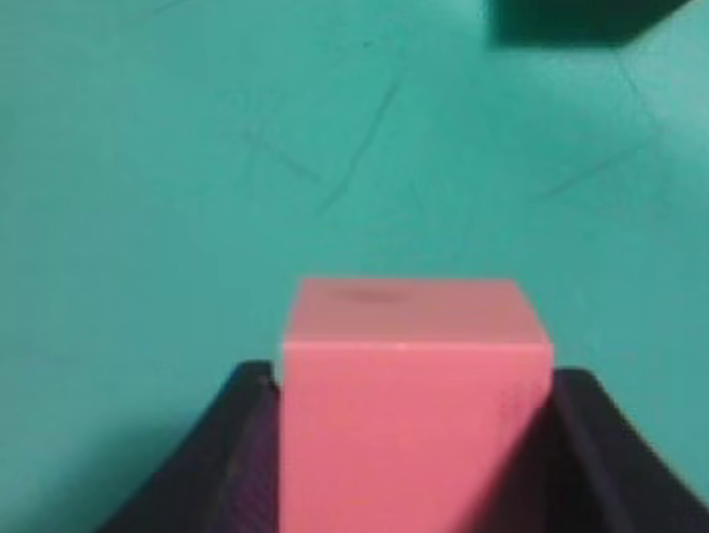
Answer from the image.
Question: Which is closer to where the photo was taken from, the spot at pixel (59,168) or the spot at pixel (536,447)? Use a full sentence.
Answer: When the spot at pixel (59,168) and the spot at pixel (536,447) are compared by distance to the camera, the closer is the spot at pixel (536,447).

